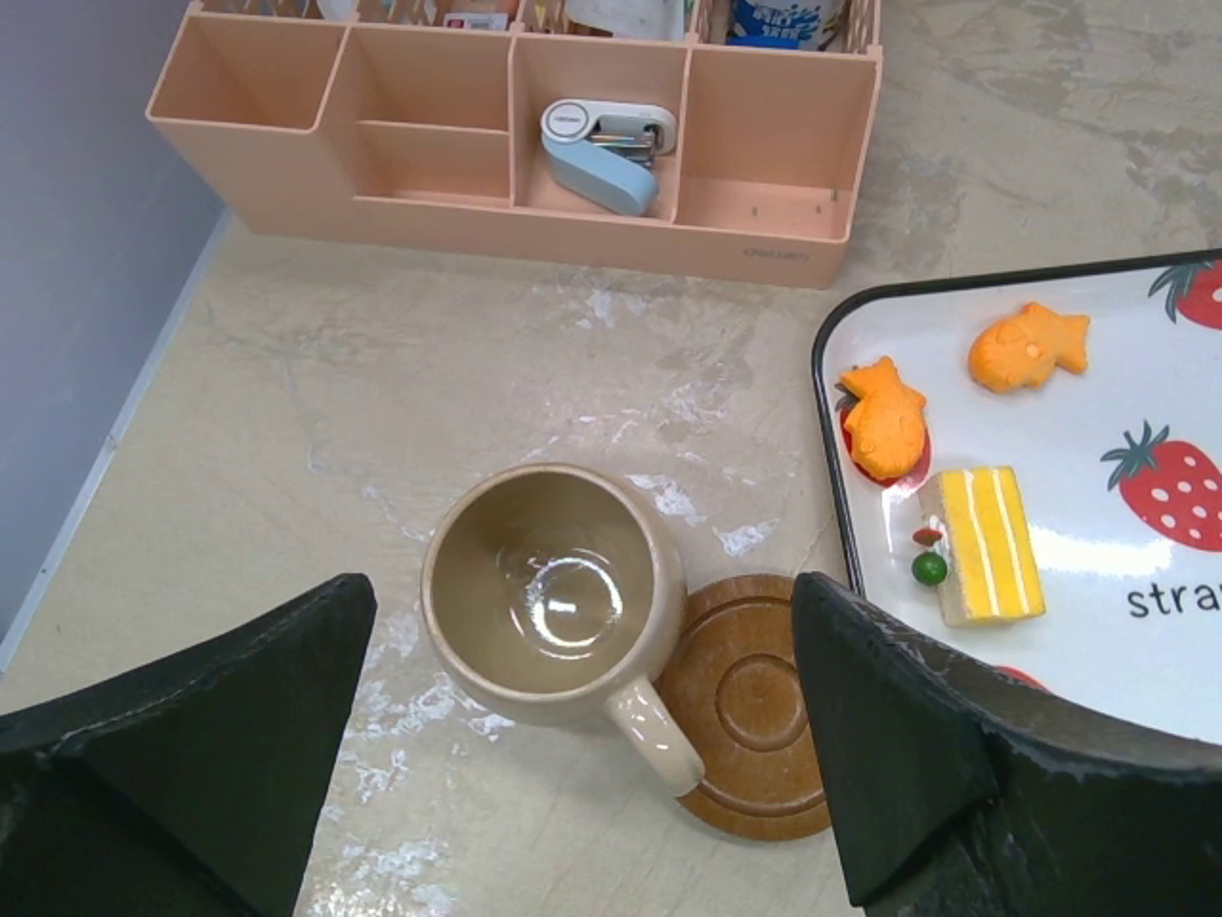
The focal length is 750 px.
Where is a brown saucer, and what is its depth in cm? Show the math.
Position in the image: (732, 692)
Edge pixels: (716, 584), (757, 839)
Apparent size = sqrt((757 - 716)**2 + (839 - 584)**2) = 258 px
Real size ~ 10.4 cm
Distance = focal length * real size / apparent size = 750 * 10.4 / 258 = 30.2 cm
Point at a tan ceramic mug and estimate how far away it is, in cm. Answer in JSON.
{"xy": [554, 593], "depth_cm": 33.5}
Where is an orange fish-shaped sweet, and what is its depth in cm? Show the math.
Position in the image: (1020, 348)
Edge pixels: (968, 365), (1086, 328)
Apparent size = sqrt((1086 - 968)**2 + (365 - 328)**2) = 124 px
Real size ~ 6.1 cm
Distance = focal length * real size / apparent size = 750 * 6.1 / 124 = 36.9 cm
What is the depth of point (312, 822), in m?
0.118
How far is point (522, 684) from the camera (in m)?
0.281
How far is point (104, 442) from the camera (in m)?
0.419
